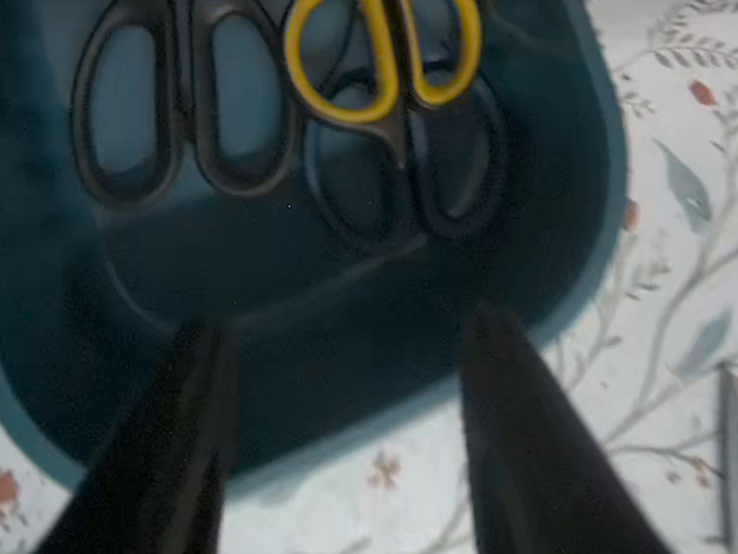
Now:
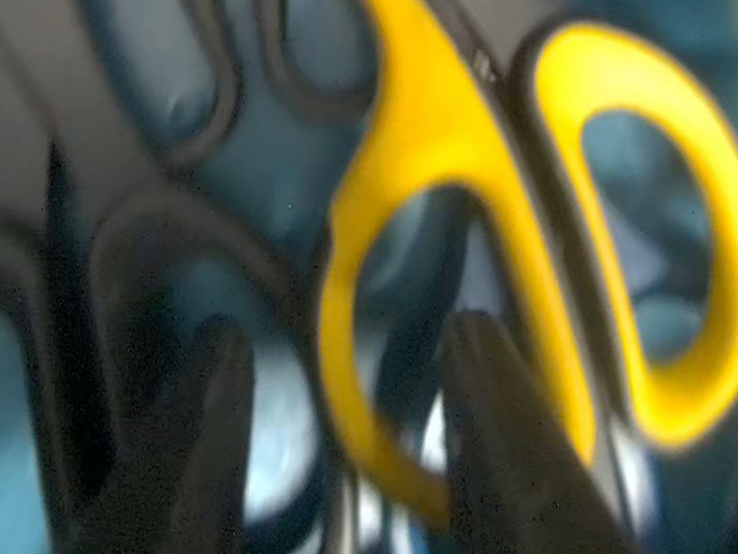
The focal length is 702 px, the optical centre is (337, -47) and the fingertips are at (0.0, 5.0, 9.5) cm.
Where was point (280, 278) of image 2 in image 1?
[270, 27]
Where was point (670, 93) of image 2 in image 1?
out of view
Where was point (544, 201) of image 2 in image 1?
[387, 4]
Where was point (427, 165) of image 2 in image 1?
out of view
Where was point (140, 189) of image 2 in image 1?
out of view
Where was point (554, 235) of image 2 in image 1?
[390, 19]
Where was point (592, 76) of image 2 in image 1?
out of view
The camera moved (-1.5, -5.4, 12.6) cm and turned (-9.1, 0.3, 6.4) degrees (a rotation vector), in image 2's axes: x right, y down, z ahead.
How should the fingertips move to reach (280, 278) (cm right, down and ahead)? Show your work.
Match in image 1: (270, 27)
Lens distortion: small
Corrected for the turn = (270, 27) rotated by (9.1, -0.3, -6.4) degrees = (269, -77)
Disparity in y = -77 - 278 = -355 px
Pixels from centre = -77 - (-47) = -30 px
Depth = (focal length * move down - pixels from centre * move ahead) / disparity = (702 * (-5.4) - (-30) * 12.6) / (-355) = (-3790.8 - (-378)) / (-355) = -3412.8 / (-355) = 9.6 cm
Right of the camera ~ -0.8 cm
Down from the camera ~ 4.2 cm
Offset = (right, down, depth) - fingertips = (-0.8, 4.2, 9.6) - (0.0, 5.0, 9.5) = (-0.8, -0.8, 0.1) cm
Would closing now pinch that exact spot? yes
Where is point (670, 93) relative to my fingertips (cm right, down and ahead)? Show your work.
Match in image 1: out of view, so can't triangulate
Estimated depth ~ 8.8 cm
Right of the camera = (x - centre x) * depth / focal length = (670 - 337) * 8.8 / 702 = 4.2 cm
Down from the camera = (y - centre y) * depth / focal length = (93 - (-47)) * 8.8 / 702 = 1.8 cm
Offset = (right, down, depth) - fingertips = (4.2, 1.8, 8.8) - (0.0, 5.0, 9.5) = (4.2, -3.2, -0.7) cm
Would closing now pinch that exact spot? no
